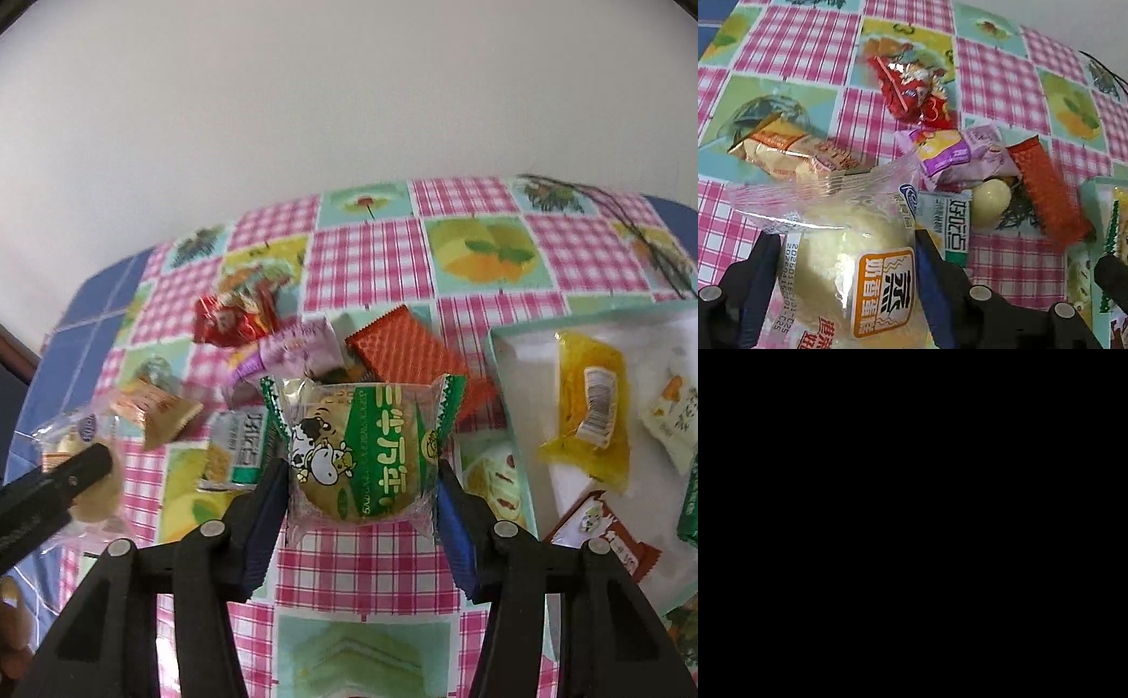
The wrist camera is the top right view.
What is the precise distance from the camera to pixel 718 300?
0.201 feet

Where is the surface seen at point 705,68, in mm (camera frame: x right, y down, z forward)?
(-214, -113, 247)

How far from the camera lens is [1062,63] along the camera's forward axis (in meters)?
0.419

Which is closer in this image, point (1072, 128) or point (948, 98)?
point (948, 98)

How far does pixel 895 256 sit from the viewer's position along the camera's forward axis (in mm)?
97

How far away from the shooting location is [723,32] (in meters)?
0.274

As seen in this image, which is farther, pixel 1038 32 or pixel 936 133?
pixel 1038 32

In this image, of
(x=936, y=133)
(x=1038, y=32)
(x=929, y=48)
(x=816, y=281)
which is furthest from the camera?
(x=1038, y=32)

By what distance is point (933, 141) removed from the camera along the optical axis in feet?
0.803

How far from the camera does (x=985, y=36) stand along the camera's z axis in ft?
1.254

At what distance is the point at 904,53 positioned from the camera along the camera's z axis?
322mm

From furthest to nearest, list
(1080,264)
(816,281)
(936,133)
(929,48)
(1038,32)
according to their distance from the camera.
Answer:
(1038,32), (929,48), (1080,264), (936,133), (816,281)

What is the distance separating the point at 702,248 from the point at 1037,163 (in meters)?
0.320

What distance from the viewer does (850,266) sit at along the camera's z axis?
0.301 ft

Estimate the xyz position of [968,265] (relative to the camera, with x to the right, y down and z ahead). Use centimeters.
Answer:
(4.9, 7.6, 24.4)

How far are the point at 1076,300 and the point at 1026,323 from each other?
9.86 inches

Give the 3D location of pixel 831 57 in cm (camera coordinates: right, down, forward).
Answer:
(-8.3, -12.5, 29.3)

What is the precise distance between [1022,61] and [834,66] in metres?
0.258

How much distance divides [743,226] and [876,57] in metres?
0.186

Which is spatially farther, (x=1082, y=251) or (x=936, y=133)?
(x=1082, y=251)

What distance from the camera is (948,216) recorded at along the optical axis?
0.751ft

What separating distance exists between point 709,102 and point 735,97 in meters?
0.027

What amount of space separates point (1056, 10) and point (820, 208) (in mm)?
497
